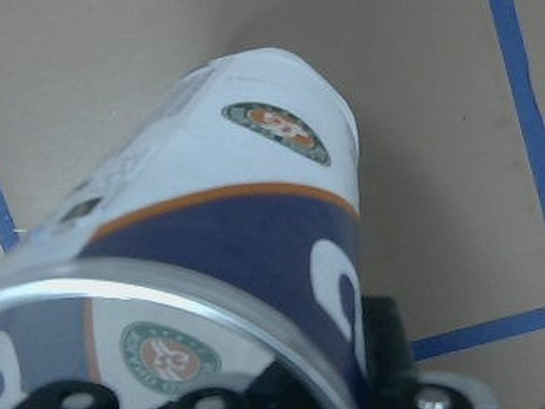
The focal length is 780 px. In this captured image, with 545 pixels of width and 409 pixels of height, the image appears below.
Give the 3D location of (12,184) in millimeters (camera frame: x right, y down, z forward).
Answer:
(-117, -9, 352)

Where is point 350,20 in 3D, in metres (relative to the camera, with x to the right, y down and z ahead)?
(0.033, -0.078, 0.323)

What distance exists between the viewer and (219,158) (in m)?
0.165

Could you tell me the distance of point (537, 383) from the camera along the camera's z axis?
35.8cm

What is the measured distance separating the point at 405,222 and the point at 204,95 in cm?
15.5

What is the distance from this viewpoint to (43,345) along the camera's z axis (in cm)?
19.1

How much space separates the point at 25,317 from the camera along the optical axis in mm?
185

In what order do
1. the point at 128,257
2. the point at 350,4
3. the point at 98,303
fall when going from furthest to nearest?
the point at 350,4, the point at 98,303, the point at 128,257

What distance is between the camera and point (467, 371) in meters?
0.359

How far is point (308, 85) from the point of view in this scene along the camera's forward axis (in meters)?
0.272

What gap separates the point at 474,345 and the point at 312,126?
0.186 m

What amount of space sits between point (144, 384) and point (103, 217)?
0.094m

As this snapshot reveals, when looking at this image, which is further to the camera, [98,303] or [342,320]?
[98,303]

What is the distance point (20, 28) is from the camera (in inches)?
13.15

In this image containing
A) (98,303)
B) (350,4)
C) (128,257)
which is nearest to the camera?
(128,257)

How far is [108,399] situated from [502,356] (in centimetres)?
28.0

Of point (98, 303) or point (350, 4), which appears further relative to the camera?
point (350, 4)

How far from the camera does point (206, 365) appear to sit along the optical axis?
0.220m

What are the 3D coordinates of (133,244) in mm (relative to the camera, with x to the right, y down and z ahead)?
(-23, 7, 132)

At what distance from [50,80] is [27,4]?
0.034 meters

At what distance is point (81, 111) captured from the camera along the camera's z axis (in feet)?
1.119

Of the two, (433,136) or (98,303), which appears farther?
(433,136)
